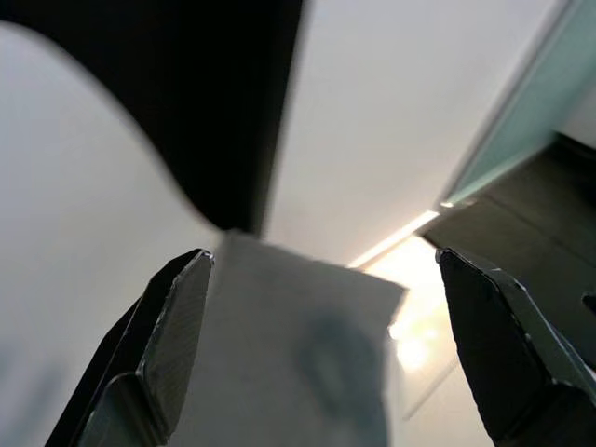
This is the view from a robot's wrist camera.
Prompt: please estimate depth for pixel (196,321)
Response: around 96 mm

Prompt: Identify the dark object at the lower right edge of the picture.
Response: It is one of the gripper's fingers.

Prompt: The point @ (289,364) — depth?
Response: around 421 mm

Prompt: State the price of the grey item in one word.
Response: Unknown

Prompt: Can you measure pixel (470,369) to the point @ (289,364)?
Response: around 357 mm

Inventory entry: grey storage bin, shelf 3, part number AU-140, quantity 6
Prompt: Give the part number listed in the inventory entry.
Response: The part number listed is AU-140.

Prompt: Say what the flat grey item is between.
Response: The flat grey item is between the two dark gripper fingers.

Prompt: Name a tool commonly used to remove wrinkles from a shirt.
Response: A clothes iron

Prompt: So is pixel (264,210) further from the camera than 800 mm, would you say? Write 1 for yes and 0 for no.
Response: 0

